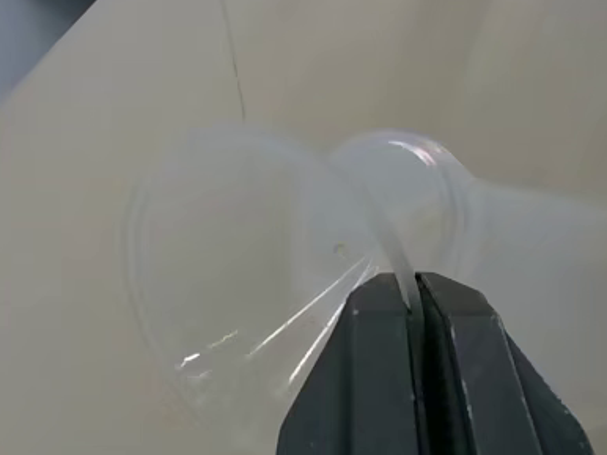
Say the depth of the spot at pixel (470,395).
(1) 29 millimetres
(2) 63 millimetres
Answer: 2
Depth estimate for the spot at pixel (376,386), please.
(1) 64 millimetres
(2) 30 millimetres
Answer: 1
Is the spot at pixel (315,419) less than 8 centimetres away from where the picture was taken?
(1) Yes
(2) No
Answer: 1
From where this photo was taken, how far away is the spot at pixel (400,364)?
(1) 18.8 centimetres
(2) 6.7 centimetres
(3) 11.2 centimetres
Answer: 2
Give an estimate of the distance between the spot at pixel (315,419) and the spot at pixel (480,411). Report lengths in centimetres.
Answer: 1.7 centimetres.
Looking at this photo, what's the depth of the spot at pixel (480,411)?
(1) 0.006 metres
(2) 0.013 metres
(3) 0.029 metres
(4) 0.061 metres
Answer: 4
